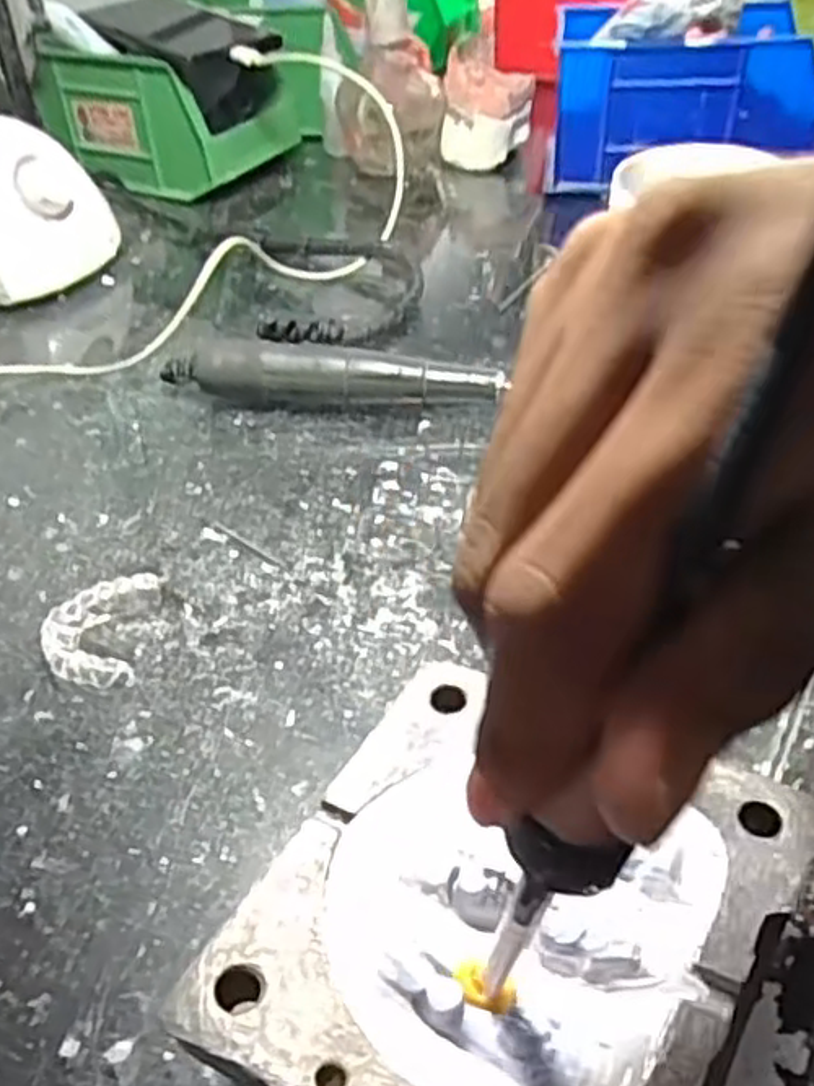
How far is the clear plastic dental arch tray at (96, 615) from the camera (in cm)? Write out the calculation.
Opposite edges: (51, 676), (161, 579)
True size ≈ 5.4 cm
Size in pixels = sqrt((161 - 51)^2 + (676 - 579)^2) = 147 px
Focal length ≈ 970 px
Distance = focal length * true size / size in pixels = 970 * 5.4 / 147 = 35.6 cm
